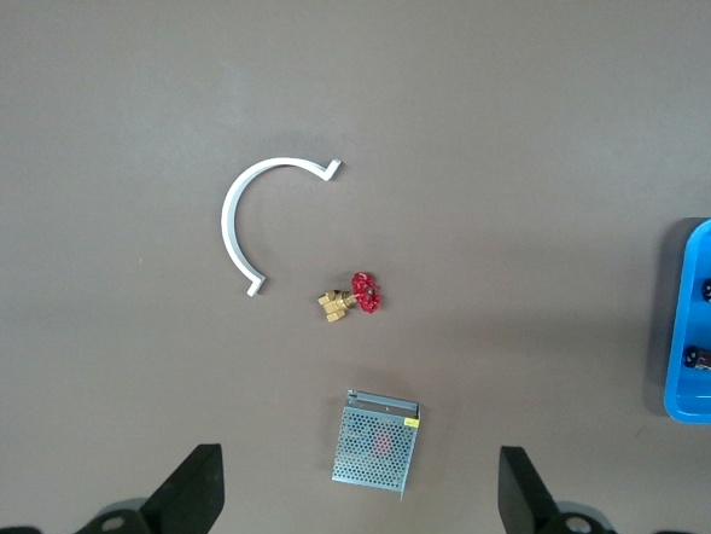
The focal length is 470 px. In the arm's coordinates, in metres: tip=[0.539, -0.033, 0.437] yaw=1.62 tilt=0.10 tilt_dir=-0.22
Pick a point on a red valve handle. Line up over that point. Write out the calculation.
Red valve handle: at (366, 292)
Where the gripper would land: (391, 281)
Error right in the picture ~ -0.028 m
Error up in the picture ~ -0.008 m
Picture right, in the arm's axes = (cos(yaw), sin(yaw)) = (cos(1.62), sin(1.62)) = (-0.049, 0.999)
Picture up, in the arm's axes = (-sin(yaw), cos(yaw)) = (-0.999, -0.049)
Move = error right * picture right + error up * picture up = -0.028 * (-0.049, 0.999) + (-0.008) * (-0.999, -0.049) = (0.009, -0.028) m
Target = tip + move = (0.539, -0.033) + (0.009, -0.028) = (0.548, -0.061) m
Distance to move = sqrt(0.009**2 + (-0.028)**2) = 0.029 m
Already lined up (within 0.02 m)? 0.029 >= 0.02, so no
